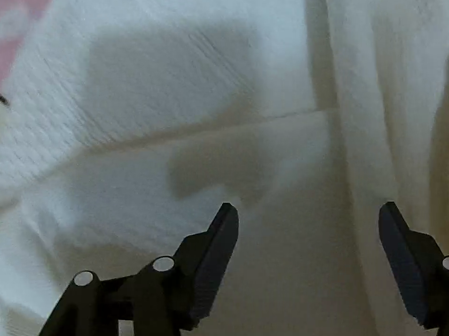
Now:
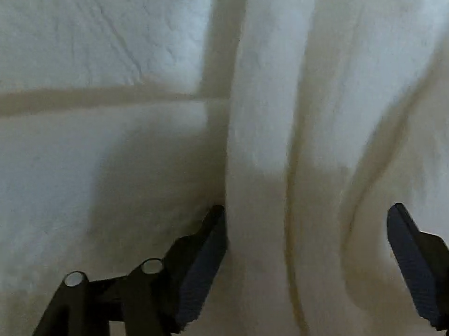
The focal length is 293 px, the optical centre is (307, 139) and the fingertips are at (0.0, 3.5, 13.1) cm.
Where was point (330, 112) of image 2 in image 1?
[401, 107]
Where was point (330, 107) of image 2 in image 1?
[399, 103]
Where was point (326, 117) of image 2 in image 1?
[397, 117]
